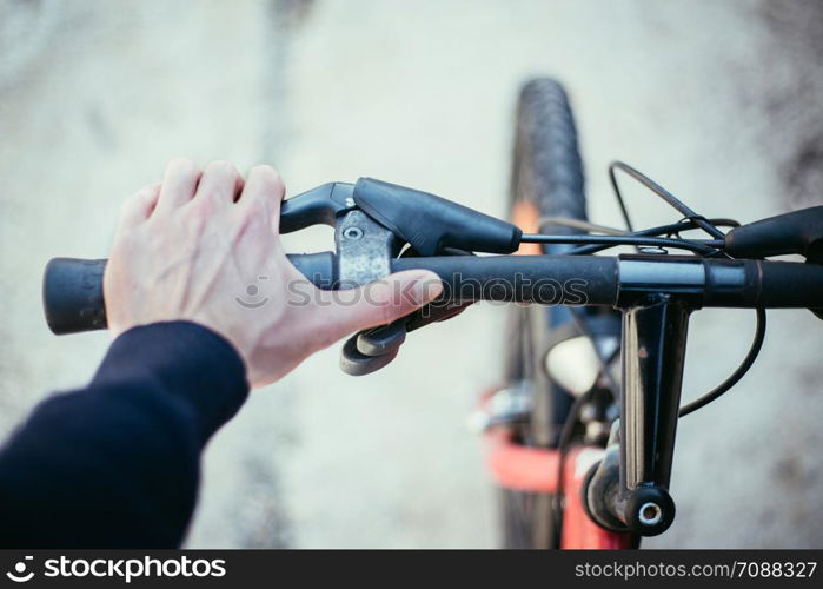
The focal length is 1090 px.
<question>Straight-line distance, the front wheel seen at x=533, y=325 to the black handlebar grip seen at x=87, y=299? Tell me briefly.</question>
<answer>It comes to 43.2 cm.</answer>
<question>Length of the straight line joining the spot at pixel x=747, y=465 and the spot at pixel x=537, y=265? Tell me briefly.</question>
<answer>The distance is about 70.0 cm.</answer>
<question>which is nearer, the black handlebar grip seen at x=87, y=299 or the front wheel
Tell me briefly.</question>
<answer>The black handlebar grip, by the look of it.</answer>
<question>depth check: the spot at pixel x=747, y=465 vs the spot at pixel x=330, y=299, which is farther
Tell me briefly.</question>
<answer>My answer is the spot at pixel x=747, y=465.</answer>
<question>Is the distance from the camera to the spot at pixel x=566, y=164 smaller than the distance from the camera to the spot at pixel x=537, y=265?</question>
<answer>no</answer>
